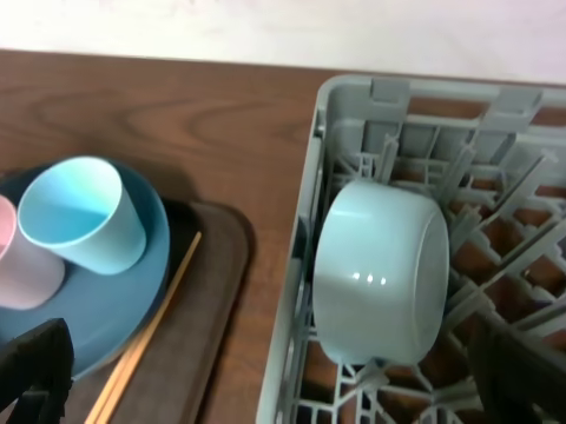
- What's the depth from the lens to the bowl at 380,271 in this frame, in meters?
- About 0.192 m
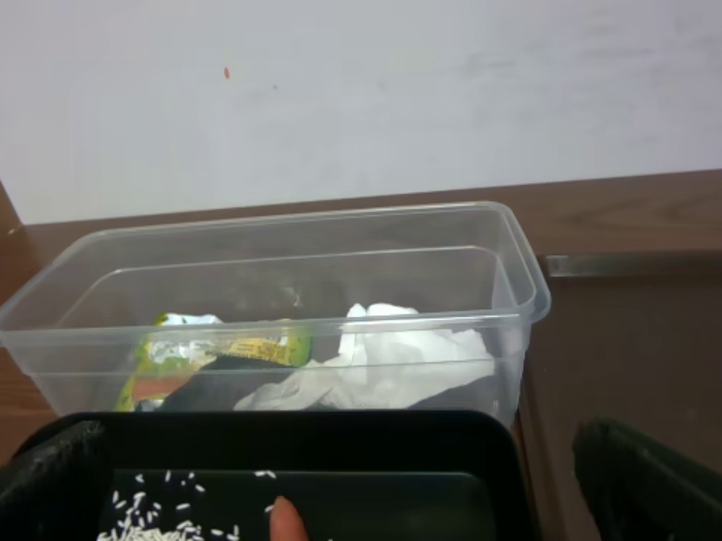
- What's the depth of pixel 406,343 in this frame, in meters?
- About 0.259 m
